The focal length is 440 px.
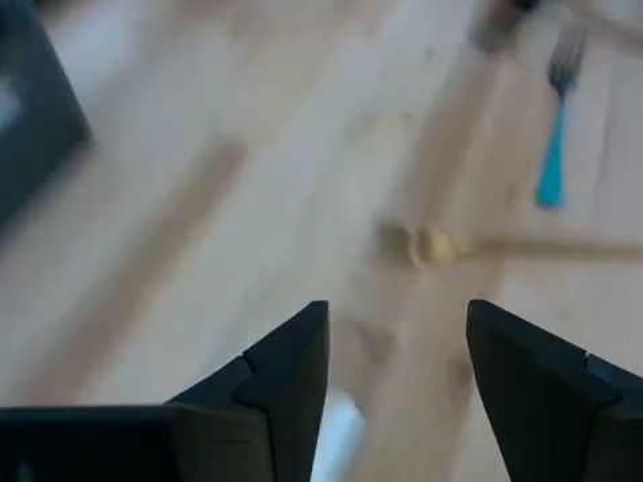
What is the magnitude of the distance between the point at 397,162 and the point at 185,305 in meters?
0.161

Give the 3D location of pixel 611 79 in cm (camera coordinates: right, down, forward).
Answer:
(23.8, -13.3, 33.5)

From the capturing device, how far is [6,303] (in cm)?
24.6

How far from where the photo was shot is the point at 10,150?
0.783 ft

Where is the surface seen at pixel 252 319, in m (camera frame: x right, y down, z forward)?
(-0.037, 0.042, 0.238)

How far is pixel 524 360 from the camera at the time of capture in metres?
0.073

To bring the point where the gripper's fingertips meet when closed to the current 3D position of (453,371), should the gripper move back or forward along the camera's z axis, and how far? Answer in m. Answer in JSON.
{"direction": "forward", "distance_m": 0.112}

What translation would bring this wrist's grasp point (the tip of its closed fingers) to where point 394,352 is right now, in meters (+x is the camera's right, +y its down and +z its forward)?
(0.019, 0.039, 0.118)

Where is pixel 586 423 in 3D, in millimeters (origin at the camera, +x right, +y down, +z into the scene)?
(37, 25, 57)

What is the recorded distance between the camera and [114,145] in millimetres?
303

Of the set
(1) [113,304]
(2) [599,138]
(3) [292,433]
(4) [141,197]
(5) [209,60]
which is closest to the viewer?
(3) [292,433]

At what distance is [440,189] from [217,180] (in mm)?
144

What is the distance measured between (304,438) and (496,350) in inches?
1.62

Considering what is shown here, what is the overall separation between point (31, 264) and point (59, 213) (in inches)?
1.38

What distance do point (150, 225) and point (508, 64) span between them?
298mm

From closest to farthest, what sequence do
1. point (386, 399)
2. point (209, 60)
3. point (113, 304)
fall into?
point (386, 399)
point (113, 304)
point (209, 60)

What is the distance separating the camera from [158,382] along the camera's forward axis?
22.2 centimetres

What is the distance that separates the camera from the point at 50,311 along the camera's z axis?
0.797ft

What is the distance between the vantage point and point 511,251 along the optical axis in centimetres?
25.6

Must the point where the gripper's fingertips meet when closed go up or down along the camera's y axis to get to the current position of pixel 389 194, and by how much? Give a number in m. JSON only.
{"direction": "up", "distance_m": 0.050}

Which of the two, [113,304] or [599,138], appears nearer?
[113,304]

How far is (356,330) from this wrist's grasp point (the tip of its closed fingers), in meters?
0.128

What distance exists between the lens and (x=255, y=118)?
314 millimetres

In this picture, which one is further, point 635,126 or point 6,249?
point 635,126

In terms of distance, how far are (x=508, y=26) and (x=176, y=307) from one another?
35.6cm

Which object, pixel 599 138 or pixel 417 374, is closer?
pixel 417 374

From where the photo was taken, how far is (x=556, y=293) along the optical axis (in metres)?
0.240
